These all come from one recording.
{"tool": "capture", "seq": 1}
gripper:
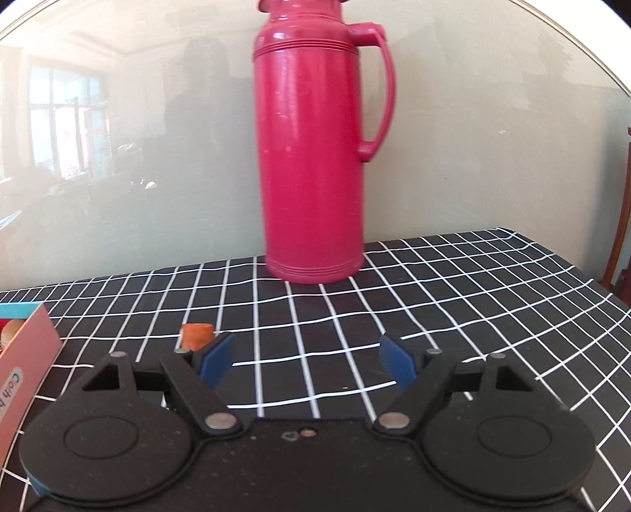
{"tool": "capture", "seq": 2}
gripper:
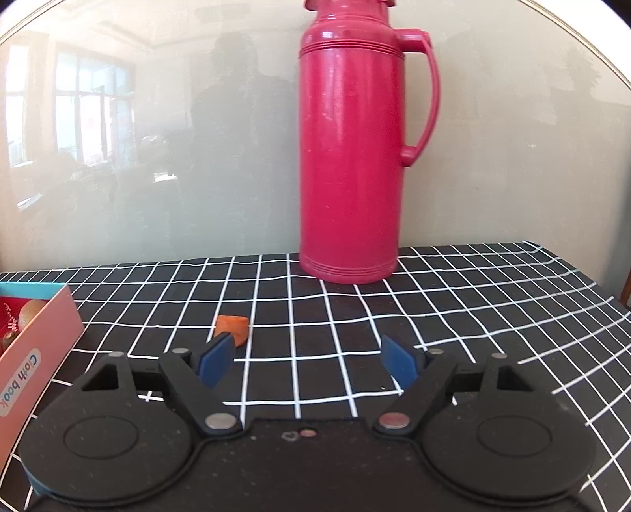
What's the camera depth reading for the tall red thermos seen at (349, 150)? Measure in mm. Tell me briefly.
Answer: About 300 millimetres.
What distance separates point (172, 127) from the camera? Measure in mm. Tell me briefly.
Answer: Around 368 millimetres.
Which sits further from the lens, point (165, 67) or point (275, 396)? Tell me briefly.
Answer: Point (165, 67), by depth.
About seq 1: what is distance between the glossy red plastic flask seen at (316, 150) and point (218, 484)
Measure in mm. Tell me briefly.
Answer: Roughly 311 millimetres.
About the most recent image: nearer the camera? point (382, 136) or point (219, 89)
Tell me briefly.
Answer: Point (382, 136), I think.
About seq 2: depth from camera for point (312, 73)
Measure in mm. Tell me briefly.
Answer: The depth is 278 millimetres.
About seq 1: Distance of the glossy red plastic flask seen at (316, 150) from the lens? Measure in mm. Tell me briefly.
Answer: Somewhere near 301 millimetres.
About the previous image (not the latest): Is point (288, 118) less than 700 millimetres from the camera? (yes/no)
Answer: yes
